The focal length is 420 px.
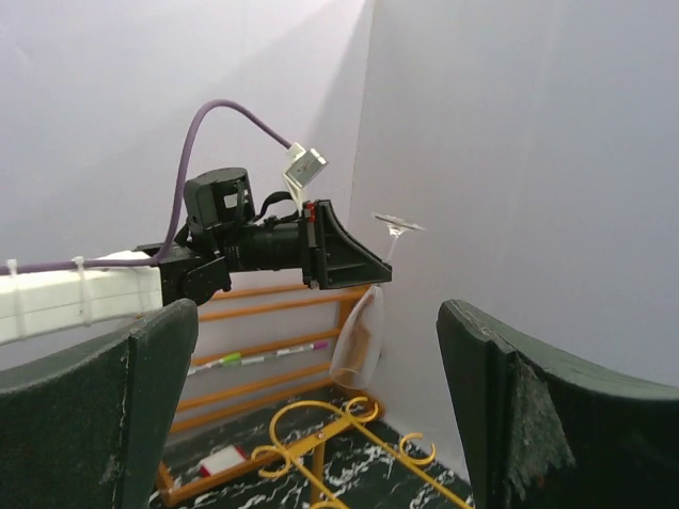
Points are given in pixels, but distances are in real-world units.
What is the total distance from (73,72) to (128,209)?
0.21m

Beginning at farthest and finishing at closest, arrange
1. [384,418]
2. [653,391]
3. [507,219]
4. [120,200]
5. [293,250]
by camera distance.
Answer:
[384,418] → [507,219] → [120,200] → [293,250] → [653,391]

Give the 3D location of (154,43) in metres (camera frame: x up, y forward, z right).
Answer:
(0.328, 0.651, -0.288)

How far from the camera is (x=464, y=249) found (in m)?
0.81

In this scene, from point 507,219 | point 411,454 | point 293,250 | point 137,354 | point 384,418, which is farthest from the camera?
point 384,418

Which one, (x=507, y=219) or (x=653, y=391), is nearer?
(x=653, y=391)

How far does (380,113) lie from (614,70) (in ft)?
1.46

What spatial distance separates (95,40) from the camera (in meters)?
0.60

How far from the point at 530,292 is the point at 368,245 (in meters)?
0.38

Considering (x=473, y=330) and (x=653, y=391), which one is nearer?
(x=653, y=391)

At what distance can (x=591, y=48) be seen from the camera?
626mm

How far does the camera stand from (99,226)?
26.40 inches

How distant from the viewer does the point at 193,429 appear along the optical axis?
2.751ft

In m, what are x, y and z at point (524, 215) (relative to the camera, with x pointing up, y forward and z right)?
(0.068, 0.719, 0.319)

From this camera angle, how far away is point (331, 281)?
1.593 feet

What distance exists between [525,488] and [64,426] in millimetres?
90

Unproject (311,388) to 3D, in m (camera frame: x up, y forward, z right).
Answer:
(-0.332, 1.032, -0.070)

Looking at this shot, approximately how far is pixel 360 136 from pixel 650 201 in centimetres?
58.1

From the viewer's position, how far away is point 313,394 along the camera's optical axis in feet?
3.35

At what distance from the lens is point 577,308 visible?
669 millimetres

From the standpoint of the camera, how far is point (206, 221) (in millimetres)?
445

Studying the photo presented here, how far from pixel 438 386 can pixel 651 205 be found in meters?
0.51
